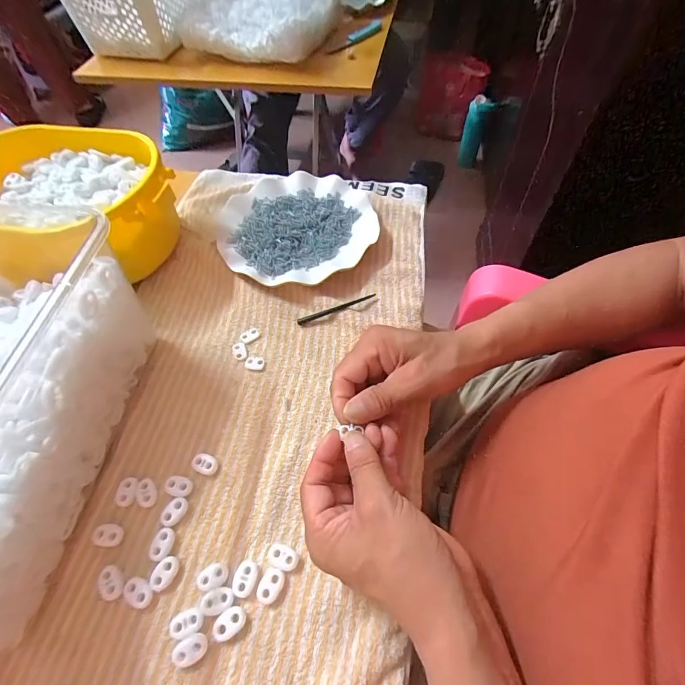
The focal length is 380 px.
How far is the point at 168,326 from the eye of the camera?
396mm

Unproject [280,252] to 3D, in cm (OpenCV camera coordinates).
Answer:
(-7.1, -10.2, 42.5)

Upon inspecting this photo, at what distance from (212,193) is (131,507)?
390 millimetres

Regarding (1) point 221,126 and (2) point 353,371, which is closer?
(2) point 353,371

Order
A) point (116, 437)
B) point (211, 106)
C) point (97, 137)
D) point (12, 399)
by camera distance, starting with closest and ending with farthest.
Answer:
point (12, 399) < point (116, 437) < point (97, 137) < point (211, 106)

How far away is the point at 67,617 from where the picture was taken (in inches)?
10.28

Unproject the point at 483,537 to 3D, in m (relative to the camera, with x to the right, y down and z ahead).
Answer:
(0.098, 0.135, 0.260)

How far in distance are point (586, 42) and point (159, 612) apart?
35.03 inches

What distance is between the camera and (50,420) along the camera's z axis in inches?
9.95

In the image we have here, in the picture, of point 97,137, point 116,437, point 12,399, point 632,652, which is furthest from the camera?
point 97,137

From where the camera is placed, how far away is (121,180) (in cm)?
39.2

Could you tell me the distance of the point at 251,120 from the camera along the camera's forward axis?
104.2 centimetres

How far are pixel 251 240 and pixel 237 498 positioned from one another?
0.277 meters

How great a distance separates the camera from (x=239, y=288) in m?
0.413

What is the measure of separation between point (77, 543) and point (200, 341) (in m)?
0.191

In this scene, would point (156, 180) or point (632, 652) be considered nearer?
point (632, 652)

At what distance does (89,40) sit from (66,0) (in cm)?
6.9

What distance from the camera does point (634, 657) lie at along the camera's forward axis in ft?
0.568

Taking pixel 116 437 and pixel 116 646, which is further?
pixel 116 437

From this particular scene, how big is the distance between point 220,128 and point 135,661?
1595 mm

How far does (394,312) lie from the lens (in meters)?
0.391

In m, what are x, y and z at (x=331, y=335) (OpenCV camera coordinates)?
(-0.011, -0.007, 0.381)

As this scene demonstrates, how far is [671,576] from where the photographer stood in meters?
0.181
